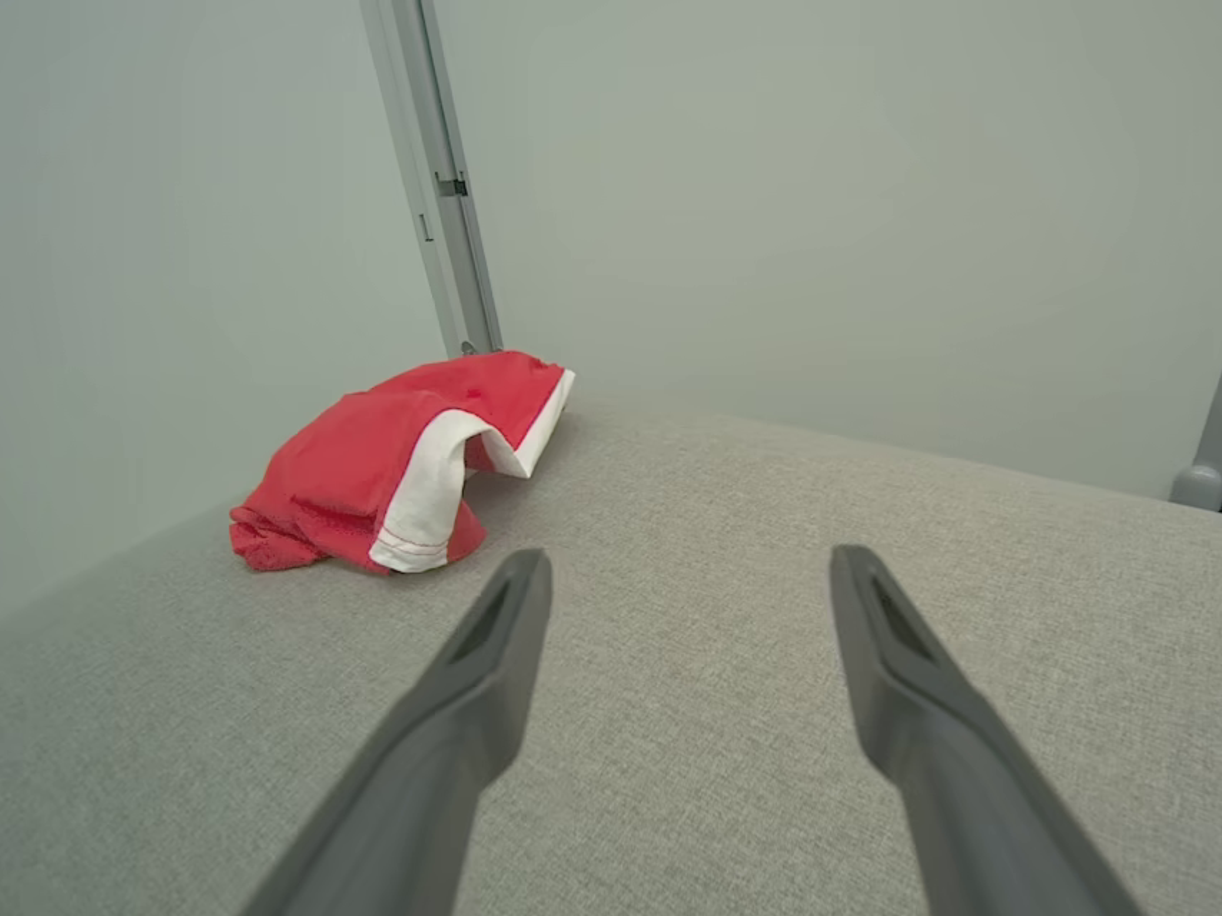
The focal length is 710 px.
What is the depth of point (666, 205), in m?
0.874
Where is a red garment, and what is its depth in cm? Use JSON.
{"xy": [355, 498], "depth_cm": 37.6}
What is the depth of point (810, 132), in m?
0.734
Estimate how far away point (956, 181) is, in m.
0.675
